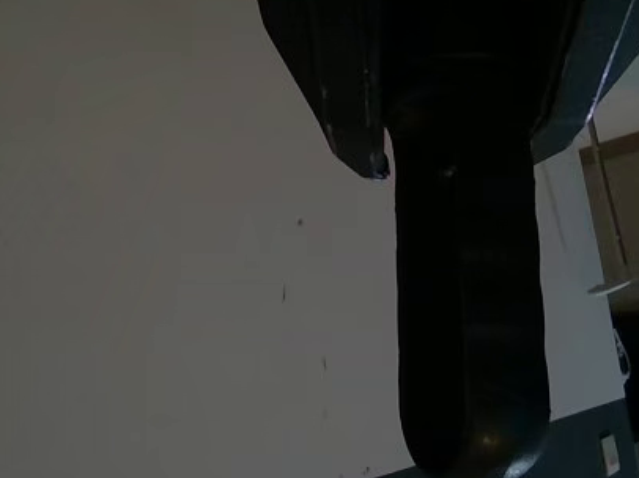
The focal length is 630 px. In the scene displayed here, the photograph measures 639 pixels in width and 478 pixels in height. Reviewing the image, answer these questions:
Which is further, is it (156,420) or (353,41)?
(156,420)

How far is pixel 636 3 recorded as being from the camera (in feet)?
0.210

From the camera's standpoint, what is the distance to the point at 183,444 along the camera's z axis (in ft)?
1.673

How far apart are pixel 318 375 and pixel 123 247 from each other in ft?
0.803

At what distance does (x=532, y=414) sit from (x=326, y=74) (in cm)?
4.5

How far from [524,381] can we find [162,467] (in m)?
0.476

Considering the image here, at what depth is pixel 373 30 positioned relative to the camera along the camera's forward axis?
6.9 cm

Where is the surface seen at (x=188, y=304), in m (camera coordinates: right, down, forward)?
(-0.109, 0.055, 0.539)

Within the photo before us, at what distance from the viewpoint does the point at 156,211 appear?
530 mm

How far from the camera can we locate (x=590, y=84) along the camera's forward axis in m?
0.074

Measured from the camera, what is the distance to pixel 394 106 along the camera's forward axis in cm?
8.1

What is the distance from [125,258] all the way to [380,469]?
39.5cm

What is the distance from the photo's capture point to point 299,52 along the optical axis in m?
0.072

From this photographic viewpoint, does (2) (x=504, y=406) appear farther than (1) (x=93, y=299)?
No

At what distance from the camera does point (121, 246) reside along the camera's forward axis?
502 mm

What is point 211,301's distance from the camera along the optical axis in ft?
1.830

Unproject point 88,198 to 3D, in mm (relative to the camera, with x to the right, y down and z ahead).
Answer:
(-172, -30, 487)

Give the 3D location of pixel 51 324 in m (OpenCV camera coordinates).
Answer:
(-0.185, 0.060, 0.453)

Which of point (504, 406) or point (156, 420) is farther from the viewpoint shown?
point (156, 420)

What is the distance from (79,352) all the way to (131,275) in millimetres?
70
